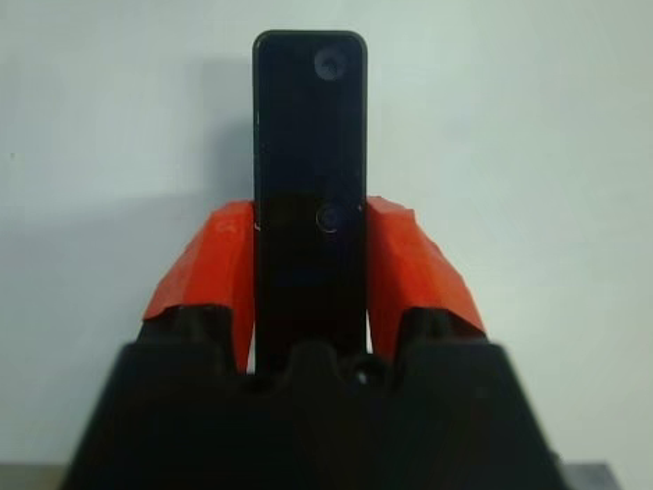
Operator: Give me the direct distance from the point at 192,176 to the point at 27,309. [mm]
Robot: about 61 mm
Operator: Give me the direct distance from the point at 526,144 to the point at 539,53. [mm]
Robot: about 32 mm
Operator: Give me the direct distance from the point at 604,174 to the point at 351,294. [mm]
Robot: about 113 mm
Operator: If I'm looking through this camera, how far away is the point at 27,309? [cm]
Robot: about 11.5 cm
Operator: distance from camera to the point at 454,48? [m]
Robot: about 0.141 m
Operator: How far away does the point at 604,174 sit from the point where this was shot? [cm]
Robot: about 15.6 cm
